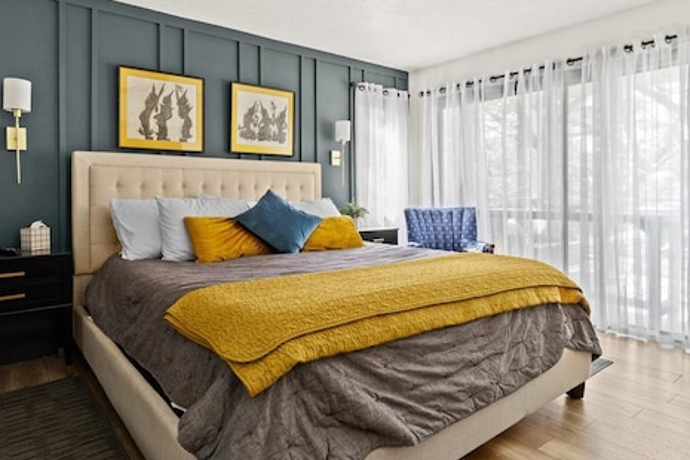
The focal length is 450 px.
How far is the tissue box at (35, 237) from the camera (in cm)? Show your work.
Opposite edges: (19, 239), (51, 239)
Physical span ≈ 20.3 cm
Span in the image = 51 - 19 = 32 px
Distance = focal length * physical span / span in the image = 450 * 20.3 / 32 = 285.5 cm
